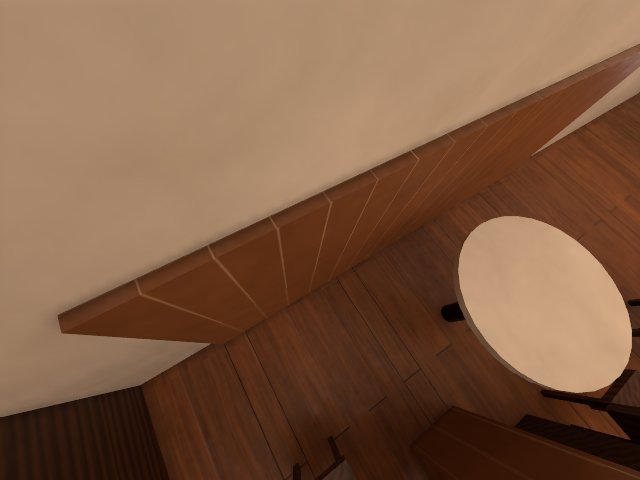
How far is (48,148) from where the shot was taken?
25.5 cm

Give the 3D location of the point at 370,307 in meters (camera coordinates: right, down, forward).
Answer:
(0.349, 0.467, 1.695)

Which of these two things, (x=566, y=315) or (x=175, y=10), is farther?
(x=566, y=315)

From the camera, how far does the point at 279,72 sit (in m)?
0.32

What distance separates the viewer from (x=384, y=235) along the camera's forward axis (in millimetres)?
1463

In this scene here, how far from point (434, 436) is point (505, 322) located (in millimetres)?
821

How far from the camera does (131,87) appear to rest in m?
0.25

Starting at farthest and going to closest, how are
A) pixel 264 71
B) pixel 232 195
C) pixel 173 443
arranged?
1. pixel 173 443
2. pixel 232 195
3. pixel 264 71

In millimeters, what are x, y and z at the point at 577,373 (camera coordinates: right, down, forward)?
(995, 516, 946)

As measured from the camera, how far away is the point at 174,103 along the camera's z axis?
11.23 inches

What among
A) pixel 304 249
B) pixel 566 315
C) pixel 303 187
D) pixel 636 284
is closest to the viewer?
pixel 303 187

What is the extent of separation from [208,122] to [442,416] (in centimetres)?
187.5

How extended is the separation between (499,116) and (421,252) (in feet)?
3.88

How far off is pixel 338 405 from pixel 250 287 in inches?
41.17

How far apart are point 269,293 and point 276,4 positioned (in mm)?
994

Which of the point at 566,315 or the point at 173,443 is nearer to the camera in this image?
the point at 566,315

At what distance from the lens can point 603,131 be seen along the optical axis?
2722 mm

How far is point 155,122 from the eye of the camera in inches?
11.46

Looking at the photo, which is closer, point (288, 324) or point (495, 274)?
point (495, 274)

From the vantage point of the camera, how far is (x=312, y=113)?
414 millimetres

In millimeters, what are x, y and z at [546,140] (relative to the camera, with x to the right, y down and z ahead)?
(1724, -758, 1865)

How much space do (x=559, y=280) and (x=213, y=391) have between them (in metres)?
1.86

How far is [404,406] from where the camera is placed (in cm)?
147.3
